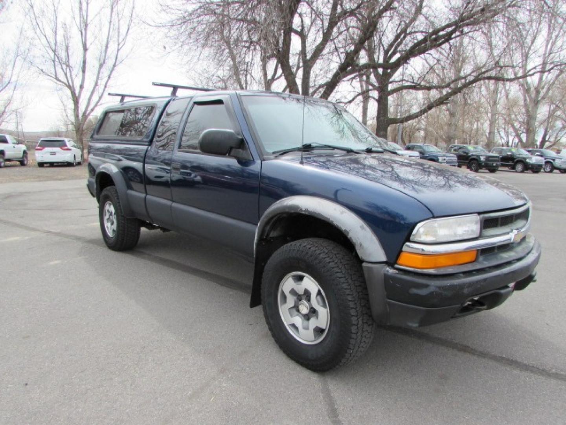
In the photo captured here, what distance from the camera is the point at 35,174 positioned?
16.9 metres

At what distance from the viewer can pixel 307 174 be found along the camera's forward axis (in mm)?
2637

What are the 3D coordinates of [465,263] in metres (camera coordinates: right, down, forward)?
(1.02, 0.29, 2.22)

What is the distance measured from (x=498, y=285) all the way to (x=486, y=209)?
17.4 inches

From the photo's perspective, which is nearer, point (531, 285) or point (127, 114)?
point (531, 285)

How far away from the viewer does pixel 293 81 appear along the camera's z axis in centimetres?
1309

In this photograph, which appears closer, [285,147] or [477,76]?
[285,147]

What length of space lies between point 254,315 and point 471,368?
5.48 ft

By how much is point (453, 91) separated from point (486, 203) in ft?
41.1

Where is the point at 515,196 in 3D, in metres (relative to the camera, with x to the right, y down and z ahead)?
(1.62, -0.11, 2.74)

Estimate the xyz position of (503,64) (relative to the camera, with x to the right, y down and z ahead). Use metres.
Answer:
(7.15, -4.78, 12.78)

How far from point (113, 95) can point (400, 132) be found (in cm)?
3629

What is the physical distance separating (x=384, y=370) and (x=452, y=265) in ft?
2.94

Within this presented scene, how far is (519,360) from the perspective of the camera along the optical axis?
2.73m

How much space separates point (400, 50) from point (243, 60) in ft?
17.7

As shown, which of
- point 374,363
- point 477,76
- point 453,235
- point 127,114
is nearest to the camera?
point 453,235

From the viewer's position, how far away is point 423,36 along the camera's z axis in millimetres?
12555

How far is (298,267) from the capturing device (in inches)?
100

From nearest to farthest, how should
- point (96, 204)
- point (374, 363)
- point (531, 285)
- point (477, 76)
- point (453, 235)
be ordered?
1. point (453, 235)
2. point (374, 363)
3. point (531, 285)
4. point (96, 204)
5. point (477, 76)

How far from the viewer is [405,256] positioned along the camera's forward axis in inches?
84.9

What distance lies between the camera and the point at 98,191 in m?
5.32

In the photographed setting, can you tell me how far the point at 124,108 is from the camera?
5.08 metres
